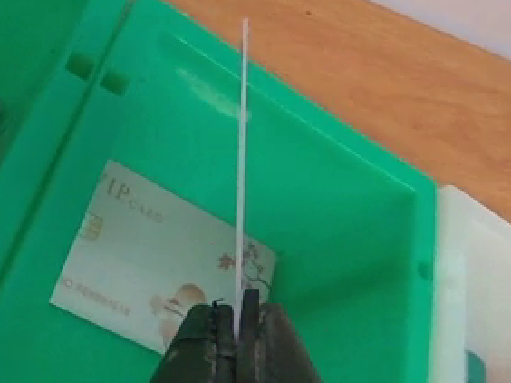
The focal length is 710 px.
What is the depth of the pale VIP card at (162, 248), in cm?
26.1
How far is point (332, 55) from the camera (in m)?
0.369
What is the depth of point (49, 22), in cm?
21.5
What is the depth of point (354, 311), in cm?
23.0
